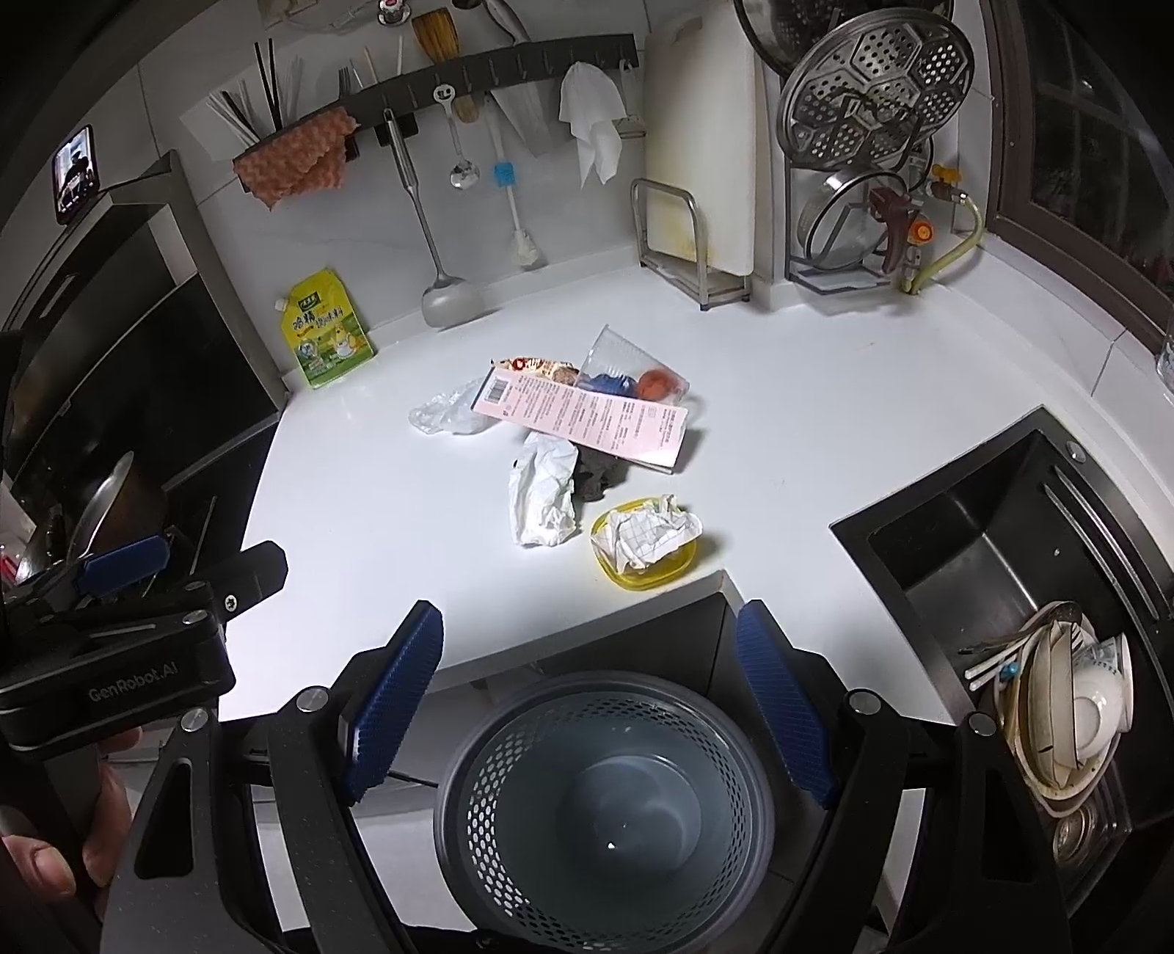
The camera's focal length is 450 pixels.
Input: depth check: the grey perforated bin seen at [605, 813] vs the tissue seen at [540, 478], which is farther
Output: the grey perforated bin
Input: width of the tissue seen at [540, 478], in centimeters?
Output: ~5.0 cm
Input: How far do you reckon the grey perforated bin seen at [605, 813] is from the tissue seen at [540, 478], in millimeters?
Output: ~440 mm
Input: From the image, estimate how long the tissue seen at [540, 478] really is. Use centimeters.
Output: ~9.4 cm
